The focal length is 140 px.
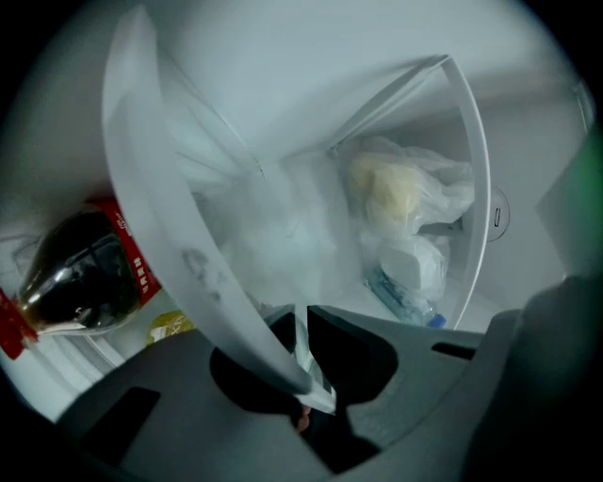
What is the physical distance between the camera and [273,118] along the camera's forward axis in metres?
0.12

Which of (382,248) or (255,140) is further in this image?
(382,248)

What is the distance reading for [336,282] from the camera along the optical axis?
39.8 cm

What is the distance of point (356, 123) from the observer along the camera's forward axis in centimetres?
17.1

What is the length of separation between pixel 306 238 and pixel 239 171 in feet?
0.68

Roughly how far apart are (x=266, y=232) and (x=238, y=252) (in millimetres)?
84

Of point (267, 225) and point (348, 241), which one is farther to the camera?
point (348, 241)

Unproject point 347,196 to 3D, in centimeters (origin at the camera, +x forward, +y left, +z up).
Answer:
(32.4, -11.0, 10.3)

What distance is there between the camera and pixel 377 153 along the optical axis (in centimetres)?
21.9

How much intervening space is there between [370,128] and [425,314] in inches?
14.15

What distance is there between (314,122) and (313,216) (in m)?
0.20

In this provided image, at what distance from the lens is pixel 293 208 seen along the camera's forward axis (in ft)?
1.03

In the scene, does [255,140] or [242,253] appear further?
[242,253]

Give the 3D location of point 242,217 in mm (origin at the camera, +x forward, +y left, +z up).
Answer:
(301, 131, 47)

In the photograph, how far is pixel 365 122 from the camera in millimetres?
169

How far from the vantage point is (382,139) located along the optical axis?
0.765 feet

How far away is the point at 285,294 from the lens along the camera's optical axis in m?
0.38

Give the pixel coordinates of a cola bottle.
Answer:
[81, 273]
